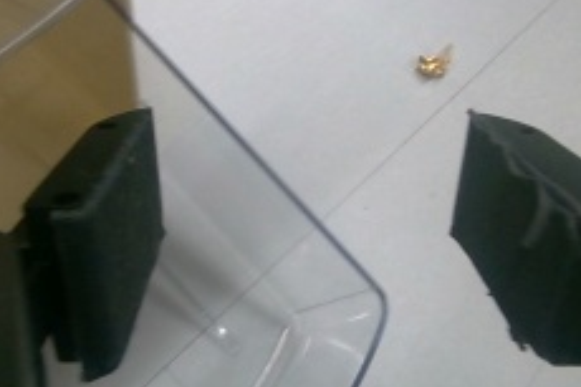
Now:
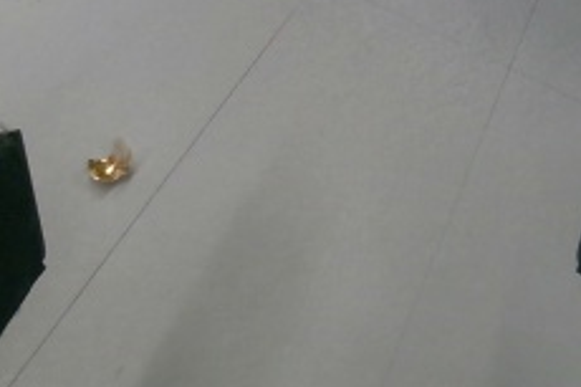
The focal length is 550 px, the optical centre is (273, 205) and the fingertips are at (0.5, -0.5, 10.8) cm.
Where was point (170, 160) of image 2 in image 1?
[472, 71]
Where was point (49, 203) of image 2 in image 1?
[386, 78]
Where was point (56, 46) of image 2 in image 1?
out of view
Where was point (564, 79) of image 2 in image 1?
out of view
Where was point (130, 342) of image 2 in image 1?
[440, 179]
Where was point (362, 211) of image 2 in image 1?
out of view
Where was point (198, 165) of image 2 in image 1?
[491, 80]
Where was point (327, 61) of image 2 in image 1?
out of view
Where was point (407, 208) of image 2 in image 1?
out of view
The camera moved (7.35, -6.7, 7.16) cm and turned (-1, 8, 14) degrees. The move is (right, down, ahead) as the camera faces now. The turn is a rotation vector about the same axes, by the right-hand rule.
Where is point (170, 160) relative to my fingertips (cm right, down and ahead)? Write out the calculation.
Match in image 1: (472, 71)
Lens distortion: small
Without the rotation = (472, 71) rotated by (1, -8, -14) degrees = (353, 32)
Disparity in x = 353 − 170 = 183 px
Pixels from centre = 353 − 273 = 80 px
Depth = (focal length × move right − pixels from centre × move ahead) ÷ disparity = (550 × 7.35 − 80 × 7.16) ÷ 183 = (4042.5 − 572.8) ÷ 183 = 3469.7 ÷ 183 = 19.0 cm
Right of the camera = (x − centre x) × depth ÷ focal length = (170 − 273) × 19.0 ÷ 550 = -3.6 cm
Down from the camera = (y − centre y) × depth ÷ focal length = (160 − 205) × 19.0 ÷ 550 = -1.6 cm
Offset = (right, down, depth) − fingertips = (-3.6, -1.6, 19.0) − (0.5, -0.5, 10.8) = (-4.1, -1.1, 8.2) cm
Is that point where the fingertips would close? no
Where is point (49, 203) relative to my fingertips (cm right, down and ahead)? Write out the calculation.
Match in image 1: (386, 78)
Lens distortion: small
Without the rotation = (386, 78) rotated by (1, -8, -14) degrees = (274, 56)
Disparity in x = 274 − 49 = 225 px
Pixels from centre = 274 − 273 = 1 px
Depth = (focal length × move right − pixels from centre × move ahead) ÷ disparity = (550 × 7.35 − 1 × 7.16) ÷ 225 = (4042.5 − 7.16) ÷ 225 = 4035.34 ÷ 225 = 17.9 cm
Right of the camera = (x − centre x) × depth ÷ focal length = (49 − 273) × 17.9 ÷ 550 = -7.3 cm
Down from the camera = (y − centre y) × depth ÷ focal length = (203 − 205) × 17.9 ÷ 550 = -0.1 cm
Offset = (right, down, depth) − fingertips = (-7.3, -0.1, 17.9) − (0.5, -0.5, 10.8) = (-7.8, 0.4, 7.1) cm
Is that point where the fingertips would close? no
